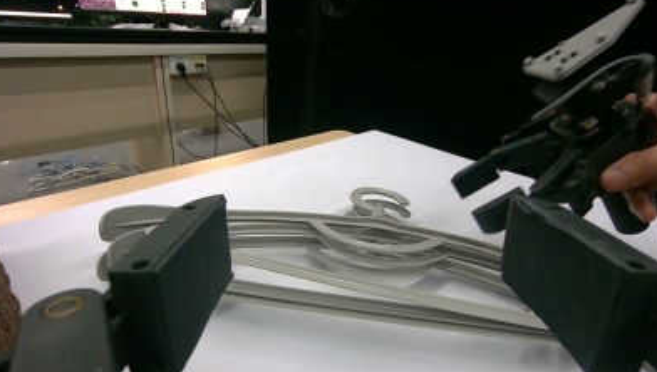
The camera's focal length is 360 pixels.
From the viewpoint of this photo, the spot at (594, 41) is 0.258 m away.
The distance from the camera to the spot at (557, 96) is 0.278 m.
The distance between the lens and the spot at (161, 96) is 1.600 m.
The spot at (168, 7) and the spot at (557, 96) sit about 1.945 m from each other.
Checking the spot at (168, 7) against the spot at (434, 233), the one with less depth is the spot at (434, 233).
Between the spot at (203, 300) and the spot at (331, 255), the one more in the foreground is the spot at (203, 300).
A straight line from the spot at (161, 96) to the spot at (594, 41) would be 1.653 m long.
